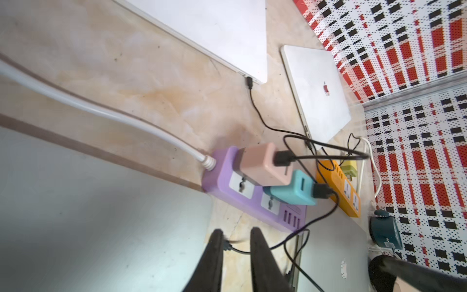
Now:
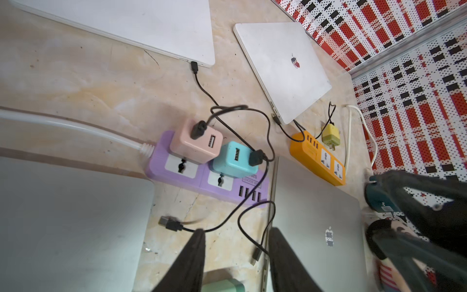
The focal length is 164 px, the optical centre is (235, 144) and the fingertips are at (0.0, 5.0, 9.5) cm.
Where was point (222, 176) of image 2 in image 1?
[271, 199]
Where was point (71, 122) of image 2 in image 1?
[147, 125]
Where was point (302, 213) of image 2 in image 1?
[325, 242]
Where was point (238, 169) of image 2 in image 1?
[301, 199]
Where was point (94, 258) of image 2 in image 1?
[159, 274]
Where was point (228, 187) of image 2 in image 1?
[276, 210]
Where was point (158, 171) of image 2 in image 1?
[224, 189]
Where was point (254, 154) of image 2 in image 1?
[318, 187]
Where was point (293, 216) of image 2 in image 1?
[318, 244]
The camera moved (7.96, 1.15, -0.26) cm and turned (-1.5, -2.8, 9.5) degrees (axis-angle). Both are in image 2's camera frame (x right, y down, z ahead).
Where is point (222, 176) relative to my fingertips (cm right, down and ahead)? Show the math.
In image 1: (271, 199)
Lens distortion: small
Corrected for the turn = (271, 199) rotated by (1.5, 2.8, -9.5) degrees = (287, 188)
Shift in x = 287 - 222 = 65 px
Pixels from centre = 287 - 235 = 52 px
Depth = (focal length * move right - pixels from centre * move ahead) / shift = (164 * 7.96 - 52 * (-0.26)) / 65 = (1305.44 - (-13.52)) / 65 = 1318.96 / 65 = 20.3 cm
Right of the camera: about -1.6 cm
Down from the camera: about 3.7 cm
Offset = (right, down, depth) - fingertips = (-1.6, 3.7, 20.3) - (0.0, 5.0, 9.5) = (-1.6, -1.3, 10.8) cm
Is that point where the fingertips would close? no
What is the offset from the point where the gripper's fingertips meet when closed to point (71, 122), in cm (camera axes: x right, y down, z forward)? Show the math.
In image 1: (147, 125)
Lens distortion: small
Corrected for the turn = (147, 125) rotated by (1.5, 2.8, -9.5) degrees = (155, 135)
Shift in x = 155 - 71 = 84 px
Pixels from centre = 155 - 235 = -80 px
Depth = (focal length * move right - pixels from centre * move ahead) / shift = (164 * 7.96 - (-80) * (-0.26)) / 84 = (1305.44 - 20.8) / 84 = 1284.64 / 84 = 15.3 cm
Right of the camera: about -15.3 cm
Down from the camera: about -1.9 cm
Offset = (right, down, depth) - fingertips = (-15.3, -1.9, 15.3) - (0.0, 5.0, 9.5) = (-15.3, -6.9, 5.8) cm
Is that point where the fingertips would close? no
